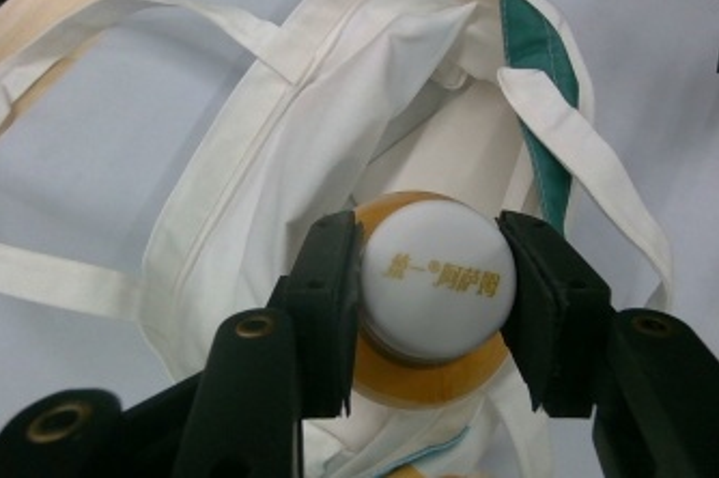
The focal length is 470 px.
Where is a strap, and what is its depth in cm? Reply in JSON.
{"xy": [565, 132], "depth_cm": 23.2}
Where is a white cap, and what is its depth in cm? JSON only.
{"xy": [438, 272], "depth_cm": 8.9}
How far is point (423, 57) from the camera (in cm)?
26.7
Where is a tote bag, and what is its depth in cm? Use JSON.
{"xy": [412, 87], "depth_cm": 27.5}
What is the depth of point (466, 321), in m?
0.09
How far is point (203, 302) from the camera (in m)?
0.28
